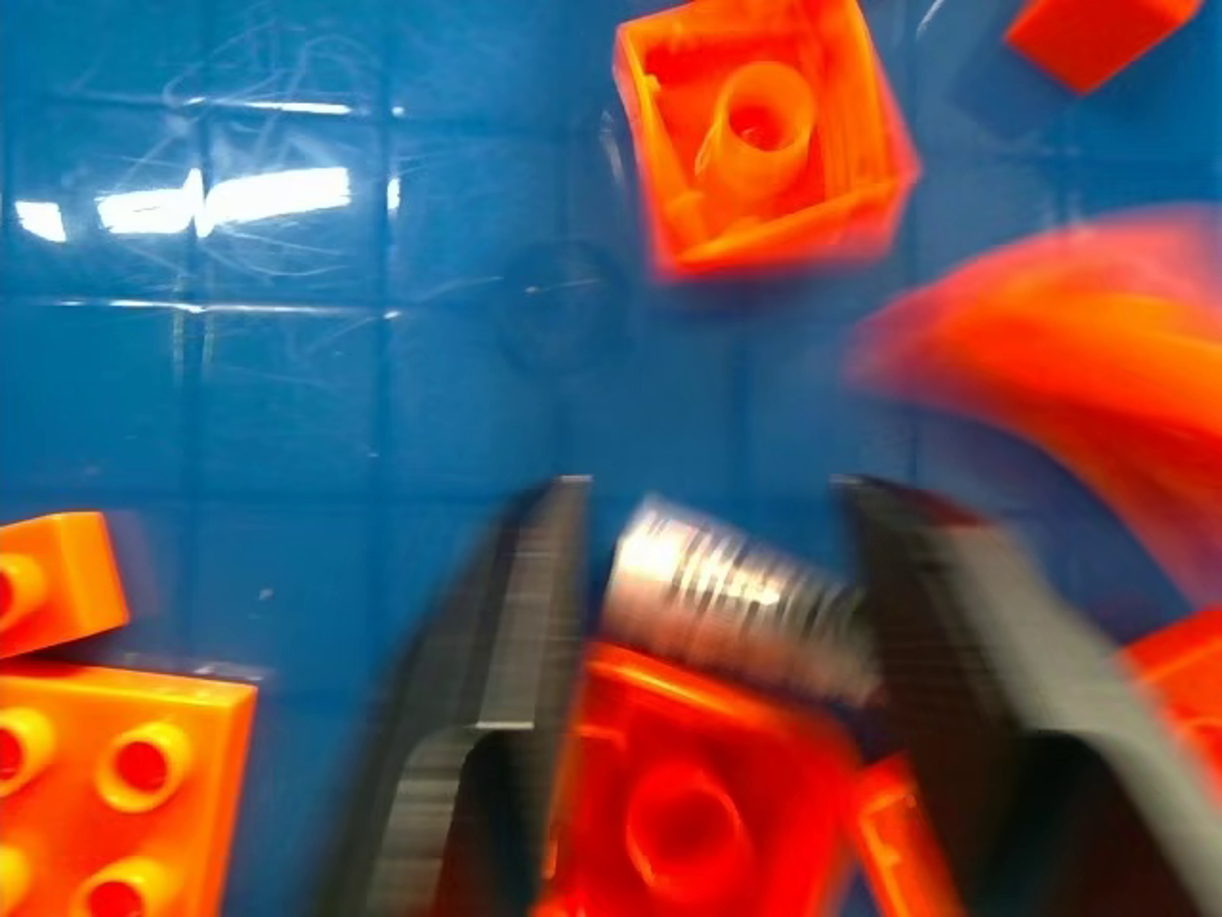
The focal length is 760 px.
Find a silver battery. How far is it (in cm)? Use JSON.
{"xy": [701, 597], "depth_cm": 10.7}
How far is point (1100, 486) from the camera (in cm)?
11.7
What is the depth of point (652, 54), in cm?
10.9
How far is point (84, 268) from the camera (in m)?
0.115
